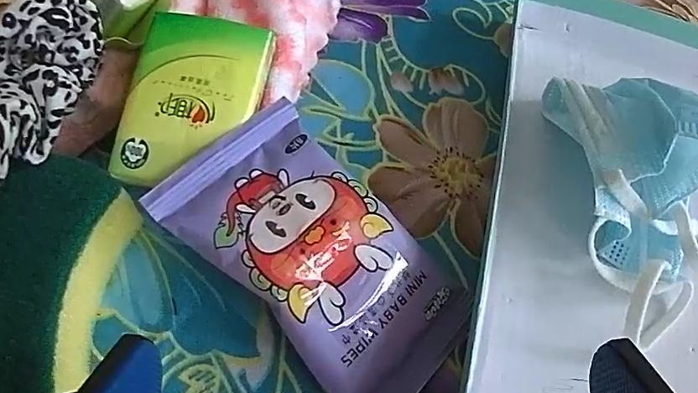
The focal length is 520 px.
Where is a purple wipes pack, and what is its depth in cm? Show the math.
Location: (369, 309)
Edges: (208, 147), (430, 377)
Size in the image = sqrt((430 - 208)^2 + (377 - 147)^2) = 320 px
Real size ≈ 10.0 cm
Depth = focal length * real size / size in the image = 520 * 10.0 / 320 = 16.2 cm
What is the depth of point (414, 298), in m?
0.158
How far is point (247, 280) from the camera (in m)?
0.142
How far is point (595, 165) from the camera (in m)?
0.163
